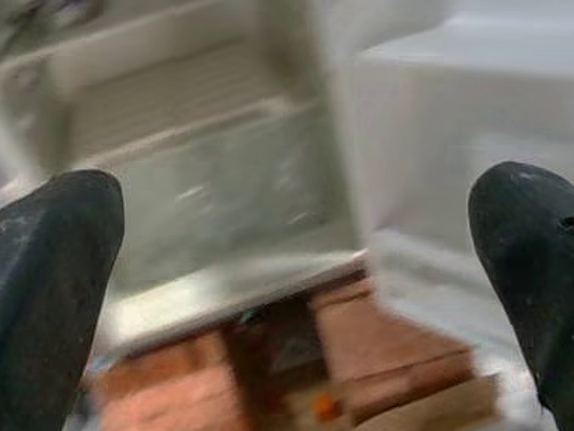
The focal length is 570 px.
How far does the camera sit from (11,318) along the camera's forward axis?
6.1 cm

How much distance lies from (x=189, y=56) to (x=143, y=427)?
0.59 metres

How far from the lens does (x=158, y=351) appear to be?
88.7cm

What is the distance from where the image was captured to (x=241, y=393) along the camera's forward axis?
0.90 metres

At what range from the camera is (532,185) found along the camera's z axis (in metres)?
0.09

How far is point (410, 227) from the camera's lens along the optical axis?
0.67 metres

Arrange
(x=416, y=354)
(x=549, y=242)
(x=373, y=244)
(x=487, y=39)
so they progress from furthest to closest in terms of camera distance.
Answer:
(x=416, y=354), (x=373, y=244), (x=487, y=39), (x=549, y=242)

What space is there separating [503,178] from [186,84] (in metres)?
0.82

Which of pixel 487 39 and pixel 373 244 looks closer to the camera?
pixel 487 39

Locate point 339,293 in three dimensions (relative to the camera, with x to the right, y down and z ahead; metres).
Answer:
(0.079, 0.117, 0.889)

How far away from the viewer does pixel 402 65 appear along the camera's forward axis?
495mm

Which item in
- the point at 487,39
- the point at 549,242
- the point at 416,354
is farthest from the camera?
the point at 416,354

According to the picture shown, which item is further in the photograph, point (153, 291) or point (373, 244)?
point (153, 291)

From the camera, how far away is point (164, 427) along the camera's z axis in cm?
86.2

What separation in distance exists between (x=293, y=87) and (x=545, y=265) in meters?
0.74

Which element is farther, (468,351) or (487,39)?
(468,351)

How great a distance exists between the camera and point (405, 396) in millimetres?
868

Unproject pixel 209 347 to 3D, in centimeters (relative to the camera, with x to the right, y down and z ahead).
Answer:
(-12.1, 20.4, 90.2)

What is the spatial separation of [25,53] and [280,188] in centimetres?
40.0

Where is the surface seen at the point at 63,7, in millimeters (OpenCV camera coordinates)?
(-287, -267, 704)

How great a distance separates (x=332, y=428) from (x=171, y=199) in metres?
0.44

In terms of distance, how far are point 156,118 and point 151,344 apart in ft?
1.11

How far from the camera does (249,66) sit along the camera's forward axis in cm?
86.3
